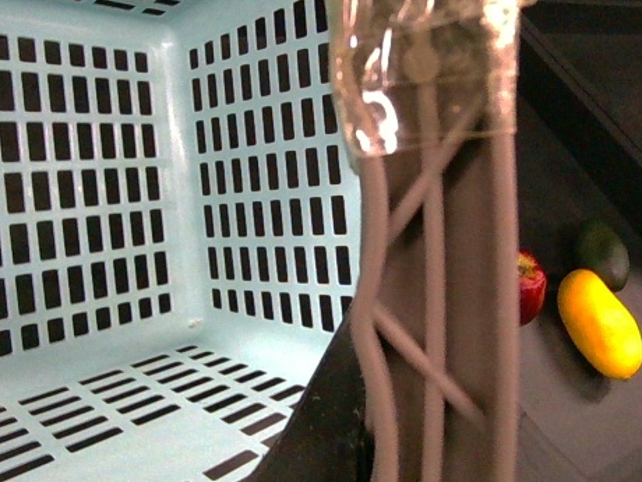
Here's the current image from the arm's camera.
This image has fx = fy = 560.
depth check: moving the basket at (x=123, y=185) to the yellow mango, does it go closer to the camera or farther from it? farther
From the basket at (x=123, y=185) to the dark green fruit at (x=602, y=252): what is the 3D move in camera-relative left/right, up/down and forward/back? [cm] right by 44.6cm, down by 7.0cm, forward by 35.3cm
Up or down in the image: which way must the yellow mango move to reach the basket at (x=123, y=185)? up
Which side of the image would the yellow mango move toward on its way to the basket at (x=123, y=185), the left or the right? left
